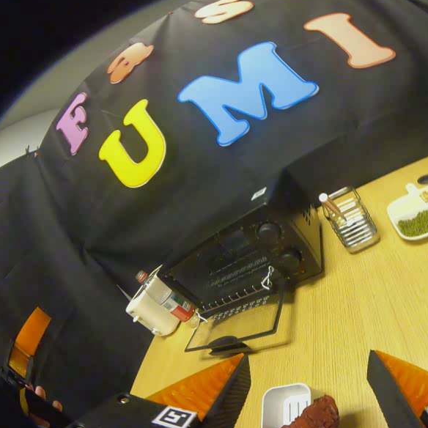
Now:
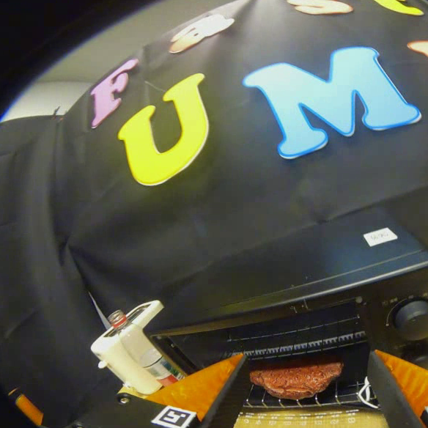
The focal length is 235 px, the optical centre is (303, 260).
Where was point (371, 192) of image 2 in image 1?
[288, 155]
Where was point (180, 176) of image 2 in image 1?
[157, 175]
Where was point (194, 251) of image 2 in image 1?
[183, 222]
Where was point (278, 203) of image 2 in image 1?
[228, 177]
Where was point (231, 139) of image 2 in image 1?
[184, 142]
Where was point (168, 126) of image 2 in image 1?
[135, 143]
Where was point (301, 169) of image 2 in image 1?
[237, 150]
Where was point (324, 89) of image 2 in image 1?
[237, 88]
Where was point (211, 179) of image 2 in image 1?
[179, 171]
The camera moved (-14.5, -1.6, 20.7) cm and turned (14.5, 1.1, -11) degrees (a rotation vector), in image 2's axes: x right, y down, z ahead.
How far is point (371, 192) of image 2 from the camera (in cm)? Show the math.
In image 1: (288, 155)
Lens distortion: too large to triangulate
Depth ≈ 45.1 cm
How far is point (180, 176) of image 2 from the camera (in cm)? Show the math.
In image 1: (157, 175)
Lens distortion: too large to triangulate
Depth ≈ 48.7 cm
